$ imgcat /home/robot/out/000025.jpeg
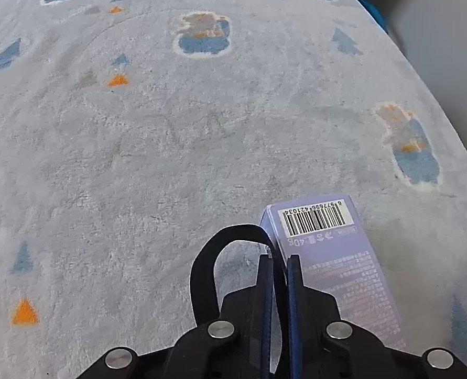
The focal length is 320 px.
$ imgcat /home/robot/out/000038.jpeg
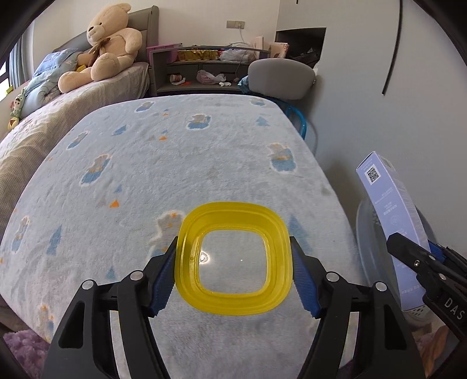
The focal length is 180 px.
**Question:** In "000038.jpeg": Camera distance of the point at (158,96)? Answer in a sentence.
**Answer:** Its depth is about 1.054 m.

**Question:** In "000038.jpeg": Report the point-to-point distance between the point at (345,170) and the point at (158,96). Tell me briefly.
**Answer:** roughly 1.251 m

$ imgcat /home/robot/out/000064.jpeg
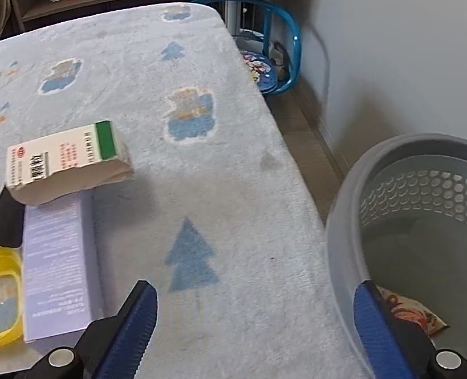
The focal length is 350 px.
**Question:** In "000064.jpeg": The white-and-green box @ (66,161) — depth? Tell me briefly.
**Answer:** Close to 0.205 m.

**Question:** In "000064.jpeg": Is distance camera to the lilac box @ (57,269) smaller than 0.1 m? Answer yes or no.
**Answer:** No

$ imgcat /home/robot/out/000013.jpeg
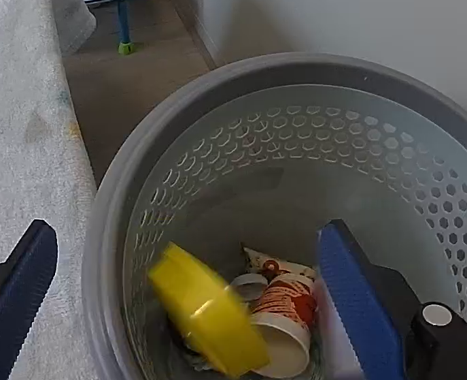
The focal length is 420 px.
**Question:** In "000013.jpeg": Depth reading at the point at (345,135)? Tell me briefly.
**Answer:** Looks like 0.296 m.

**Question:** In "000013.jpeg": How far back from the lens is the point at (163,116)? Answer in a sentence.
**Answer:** That's 0.204 m.

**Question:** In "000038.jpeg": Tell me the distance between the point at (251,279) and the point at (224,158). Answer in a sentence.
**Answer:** They're about 0.197 m apart.

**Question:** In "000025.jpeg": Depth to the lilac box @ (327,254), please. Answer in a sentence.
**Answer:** It's 0.133 m away.

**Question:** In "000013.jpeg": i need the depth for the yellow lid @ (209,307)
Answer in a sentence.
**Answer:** Its depth is about 0.172 m.

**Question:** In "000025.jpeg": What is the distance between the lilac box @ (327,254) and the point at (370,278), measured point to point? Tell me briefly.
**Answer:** approx 0.022 m

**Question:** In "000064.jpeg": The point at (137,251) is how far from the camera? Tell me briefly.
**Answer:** Roughly 0.229 m from the viewpoint.

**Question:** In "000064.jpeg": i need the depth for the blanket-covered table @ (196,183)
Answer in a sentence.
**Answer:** It's 0.270 m away.

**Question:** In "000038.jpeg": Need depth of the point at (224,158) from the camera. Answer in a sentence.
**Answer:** I'd say 0.293 m.

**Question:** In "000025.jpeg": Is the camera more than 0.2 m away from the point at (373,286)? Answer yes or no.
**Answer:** No

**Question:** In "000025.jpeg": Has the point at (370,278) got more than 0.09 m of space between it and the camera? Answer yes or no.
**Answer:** Yes

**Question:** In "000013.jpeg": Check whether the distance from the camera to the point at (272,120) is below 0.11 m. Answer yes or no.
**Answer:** No

